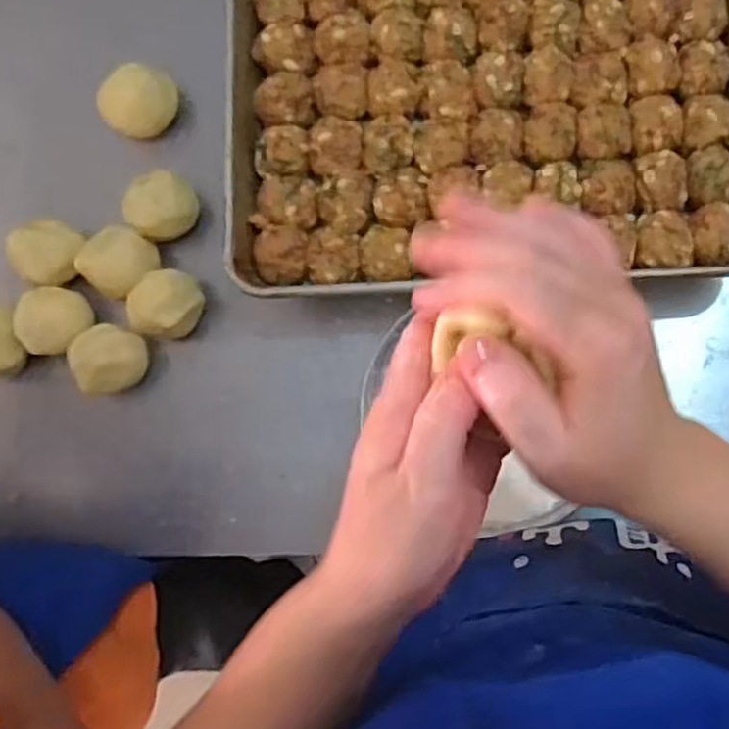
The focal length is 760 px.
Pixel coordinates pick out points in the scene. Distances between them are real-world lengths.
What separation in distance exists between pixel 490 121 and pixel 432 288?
1.072ft

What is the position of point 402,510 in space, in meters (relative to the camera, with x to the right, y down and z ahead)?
(0.016, 0.055, 0.285)

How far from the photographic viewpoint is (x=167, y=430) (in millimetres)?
680

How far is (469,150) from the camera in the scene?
58.0cm

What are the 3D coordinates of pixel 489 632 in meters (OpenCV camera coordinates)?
(0.063, 0.131, 0.364)

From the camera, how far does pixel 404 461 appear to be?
0.287 m

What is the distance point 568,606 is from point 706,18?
0.457m

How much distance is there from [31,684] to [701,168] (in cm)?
52.5

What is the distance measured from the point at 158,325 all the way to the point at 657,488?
43.1 centimetres

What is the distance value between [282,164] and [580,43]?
0.250 metres

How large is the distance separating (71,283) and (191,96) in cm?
19.6

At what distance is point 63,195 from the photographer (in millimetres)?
729

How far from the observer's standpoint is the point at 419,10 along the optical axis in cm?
60.9

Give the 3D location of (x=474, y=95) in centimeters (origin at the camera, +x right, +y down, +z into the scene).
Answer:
(9.1, -21.2, 59.5)

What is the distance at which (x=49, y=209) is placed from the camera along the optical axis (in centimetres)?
72.5

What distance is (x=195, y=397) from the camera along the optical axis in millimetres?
669

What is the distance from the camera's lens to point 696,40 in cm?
55.4

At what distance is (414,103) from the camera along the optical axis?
601 millimetres
